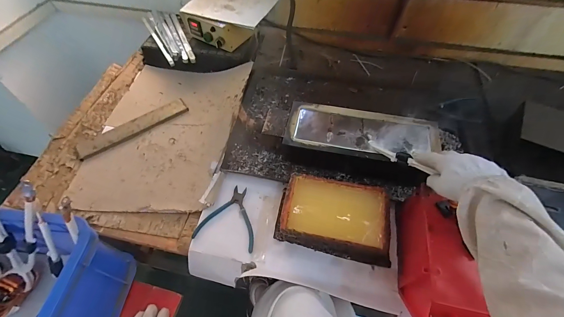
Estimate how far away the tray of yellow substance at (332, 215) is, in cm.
54.5
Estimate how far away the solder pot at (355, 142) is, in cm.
64.2
